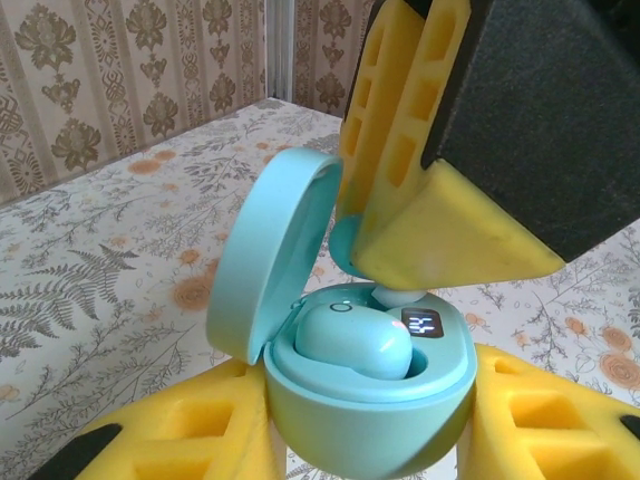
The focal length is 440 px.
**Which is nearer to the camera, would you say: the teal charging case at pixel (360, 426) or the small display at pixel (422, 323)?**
The teal charging case sits closer.

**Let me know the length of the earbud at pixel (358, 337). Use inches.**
About 0.8 inches.

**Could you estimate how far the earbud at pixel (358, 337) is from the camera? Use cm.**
Somewhere near 7.2 centimeters.

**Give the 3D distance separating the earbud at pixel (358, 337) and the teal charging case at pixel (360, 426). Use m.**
0.013 meters

